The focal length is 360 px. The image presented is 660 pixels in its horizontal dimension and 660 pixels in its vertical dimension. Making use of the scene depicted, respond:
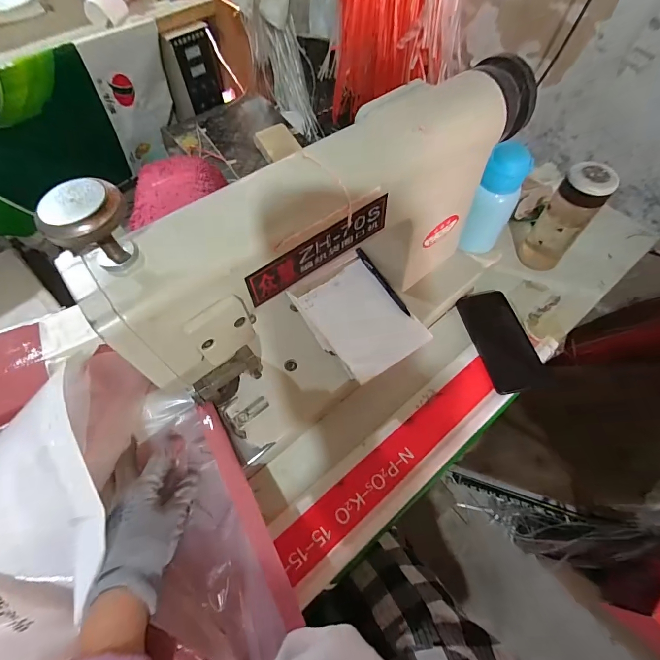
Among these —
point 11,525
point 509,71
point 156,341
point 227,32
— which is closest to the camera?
point 156,341

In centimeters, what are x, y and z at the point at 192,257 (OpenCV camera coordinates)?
(-10.3, -5.4, 26.9)

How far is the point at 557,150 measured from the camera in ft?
2.671

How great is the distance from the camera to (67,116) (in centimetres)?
118.7

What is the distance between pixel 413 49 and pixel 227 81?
1.280 meters

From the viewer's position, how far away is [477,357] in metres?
0.535

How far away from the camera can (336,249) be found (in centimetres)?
36.0

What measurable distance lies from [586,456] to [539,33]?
921mm

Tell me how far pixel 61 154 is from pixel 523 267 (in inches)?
58.91

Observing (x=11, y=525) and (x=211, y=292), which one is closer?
(x=211, y=292)

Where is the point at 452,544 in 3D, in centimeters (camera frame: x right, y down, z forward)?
(34.7, 60.5, 101.4)

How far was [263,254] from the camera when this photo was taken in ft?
0.973

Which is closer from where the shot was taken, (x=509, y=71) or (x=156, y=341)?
(x=156, y=341)

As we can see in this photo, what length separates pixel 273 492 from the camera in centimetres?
46.5

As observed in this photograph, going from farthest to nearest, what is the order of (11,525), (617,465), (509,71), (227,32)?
(227,32)
(617,465)
(509,71)
(11,525)

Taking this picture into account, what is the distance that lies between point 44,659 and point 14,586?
81mm

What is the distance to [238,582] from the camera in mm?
353

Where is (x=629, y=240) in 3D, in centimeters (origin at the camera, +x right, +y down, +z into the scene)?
(55.0, -16.4, 66.1)

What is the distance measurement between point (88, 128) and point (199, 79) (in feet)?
1.419

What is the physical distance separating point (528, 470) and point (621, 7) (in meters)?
0.950

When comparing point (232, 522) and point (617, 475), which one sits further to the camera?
point (617, 475)

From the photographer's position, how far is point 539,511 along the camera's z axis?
34.03 inches

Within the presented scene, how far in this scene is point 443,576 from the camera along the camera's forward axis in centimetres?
98.7
